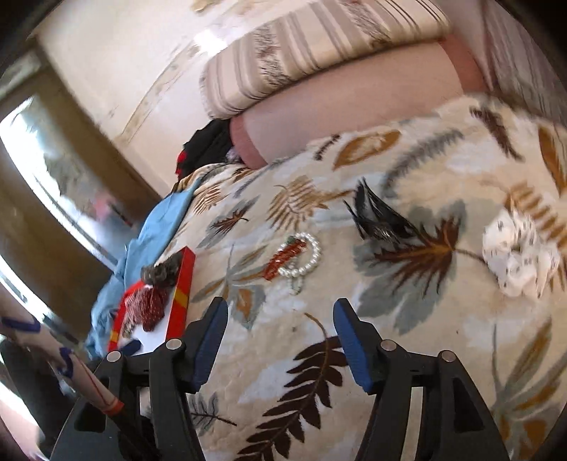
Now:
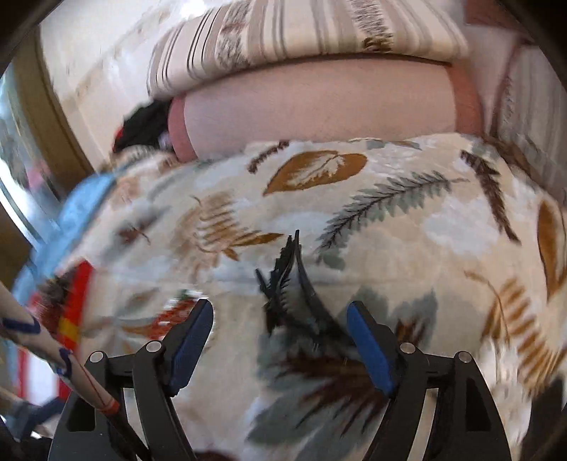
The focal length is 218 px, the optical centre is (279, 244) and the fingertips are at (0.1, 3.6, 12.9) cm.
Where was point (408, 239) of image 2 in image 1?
[438, 173]
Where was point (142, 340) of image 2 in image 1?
[260, 281]
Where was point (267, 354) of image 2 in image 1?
[360, 256]
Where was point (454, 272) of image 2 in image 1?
[474, 185]
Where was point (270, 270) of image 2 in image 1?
[352, 208]
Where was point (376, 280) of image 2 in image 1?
[421, 201]
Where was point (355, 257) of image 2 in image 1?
[405, 191]
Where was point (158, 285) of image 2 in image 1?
[265, 243]
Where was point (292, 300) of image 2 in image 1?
[370, 222]
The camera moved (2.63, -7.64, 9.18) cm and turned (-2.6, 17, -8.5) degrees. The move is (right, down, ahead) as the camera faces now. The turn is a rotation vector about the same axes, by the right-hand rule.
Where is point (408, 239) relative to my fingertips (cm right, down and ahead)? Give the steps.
Match in image 1: (438, 173)
Lens distortion: too large to triangulate
Estimated depth: about 18.9 cm
Right of the camera: about 12.8 cm
Down from the camera: about -0.5 cm
Offset = (right, down, depth) - fingertips = (12.8, -0.5, 18.9) - (0.1, 3.6, 12.9) = (12.7, -4.1, 6.0) cm
If I closed now, would that point be between the fingertips? no
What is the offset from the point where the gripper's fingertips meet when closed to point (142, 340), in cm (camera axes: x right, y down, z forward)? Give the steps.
Match in image 1: (260, 281)
Lens distortion: too large to triangulate
Estimated depth: about 18.2 cm
Right of the camera: about -14.7 cm
Down from the camera: about 10.3 cm
Offset = (right, down, depth) - fingertips = (-14.7, 10.3, 18.2) - (0.1, 3.6, 12.9) = (-14.8, 6.7, 5.3) cm
If I closed now, would that point be between the fingertips? no
